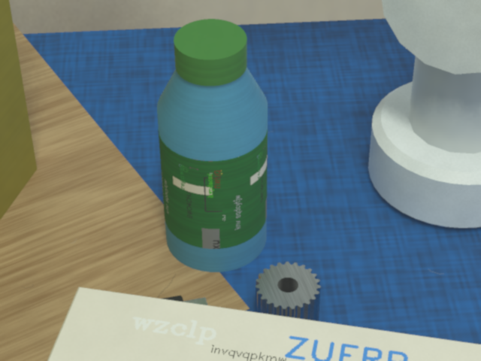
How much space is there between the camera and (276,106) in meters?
0.613

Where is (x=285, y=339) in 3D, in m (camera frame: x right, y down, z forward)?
(0.016, 0.058, 0.412)

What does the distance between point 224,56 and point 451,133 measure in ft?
0.416

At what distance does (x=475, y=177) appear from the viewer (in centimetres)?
51.6

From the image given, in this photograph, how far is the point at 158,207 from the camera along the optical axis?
0.551 meters

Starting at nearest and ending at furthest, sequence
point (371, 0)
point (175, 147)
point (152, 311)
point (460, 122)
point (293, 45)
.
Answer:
point (152, 311), point (175, 147), point (460, 122), point (293, 45), point (371, 0)

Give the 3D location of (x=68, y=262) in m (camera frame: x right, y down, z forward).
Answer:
(-0.080, 0.038, 0.523)

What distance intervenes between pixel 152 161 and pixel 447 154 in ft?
0.496

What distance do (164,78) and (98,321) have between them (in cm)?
24.1

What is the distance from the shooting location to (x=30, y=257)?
0.526 meters

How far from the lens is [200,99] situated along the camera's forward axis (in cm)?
46.3

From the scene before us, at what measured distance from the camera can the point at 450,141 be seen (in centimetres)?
52.3

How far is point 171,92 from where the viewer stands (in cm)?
47.2

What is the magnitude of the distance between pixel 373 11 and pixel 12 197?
480mm

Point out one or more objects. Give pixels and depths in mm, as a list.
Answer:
- gear (288,292): 491 mm

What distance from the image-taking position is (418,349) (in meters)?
0.408

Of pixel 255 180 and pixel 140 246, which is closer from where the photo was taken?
pixel 255 180

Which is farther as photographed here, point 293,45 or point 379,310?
point 293,45
